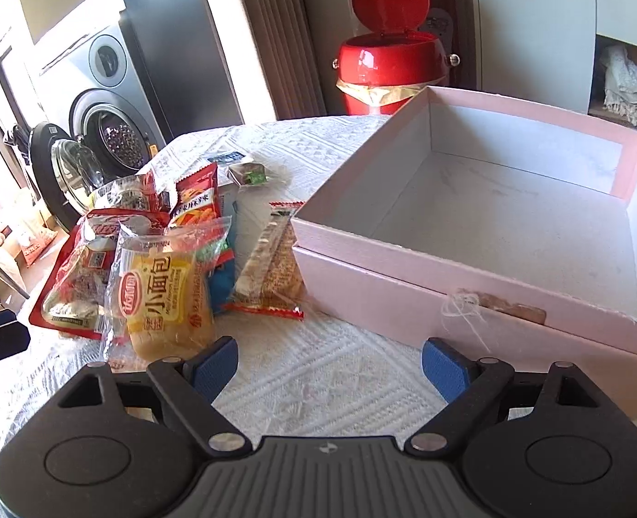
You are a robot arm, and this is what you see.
- The surface at x=547, y=233 is how far from the camera? Measure in cm. Number only.
= 19.5
- The long cracker packet located at x=269, y=263 is how far from the camera? Measure in cm. Number only.
= 20.4
- The open pink cardboard box located at x=484, y=313 is how far from the camera? Measure in cm. Number only.
= 10.8
- The red lidded bin located at x=388, y=65 is how far from the camera? Measure in cm. Number only.
= 60.0
- The surface at x=576, y=236 is how far from the camera? Measure in cm. Number only.
= 18.7
